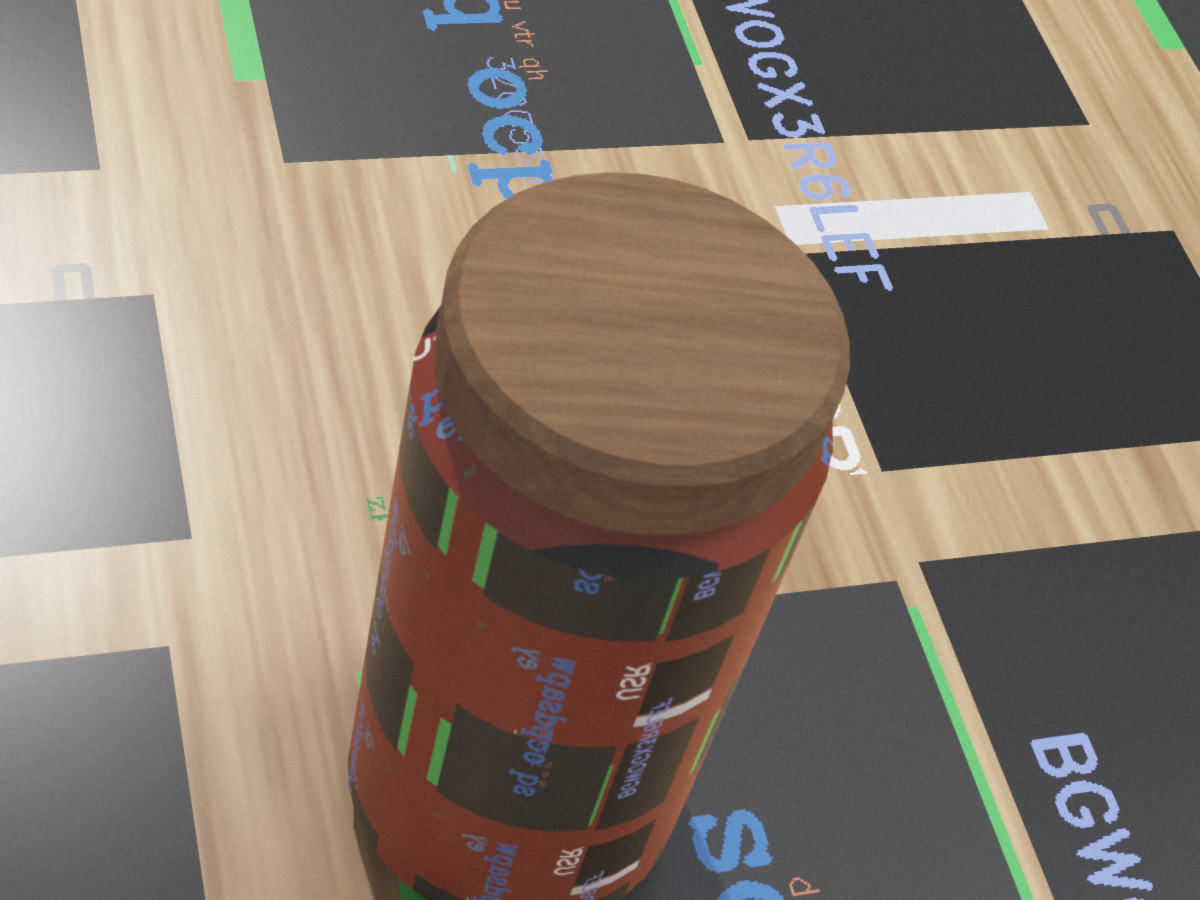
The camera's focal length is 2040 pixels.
### For this image, determine the depth of the jar near (586, 531).
1. 1.184 m
2. 0.729 m
3. 0.276 m
4. 0.449 m
3

### Find the depth of pixel (1026, 756).
1. 0.412 m
2. 0.793 m
1

### Guess how far pixel (631, 403) is from the lens.
1. 0.145 m
2. 0.078 m
3. 0.270 m
4. 0.504 m
3

### Depth estimate for pixel (490, 496), please.
1. 0.137 m
2. 0.279 m
2

### distance from pixel (1026, 756) to the jar near (586, 531)?
1. 0.319 m
2. 0.090 m
3. 0.169 m
3

